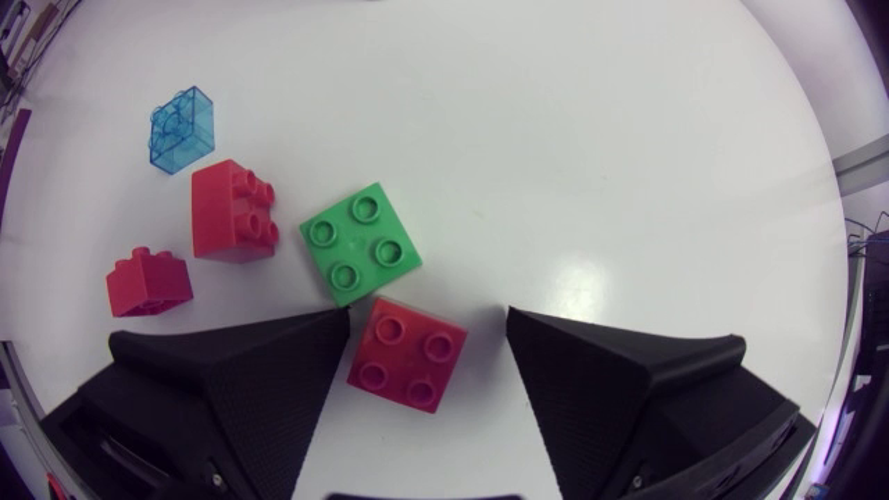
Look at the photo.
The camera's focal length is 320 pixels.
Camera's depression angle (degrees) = 82
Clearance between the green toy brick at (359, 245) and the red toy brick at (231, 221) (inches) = 0.5
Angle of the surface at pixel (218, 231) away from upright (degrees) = 88
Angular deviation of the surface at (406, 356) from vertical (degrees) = 89
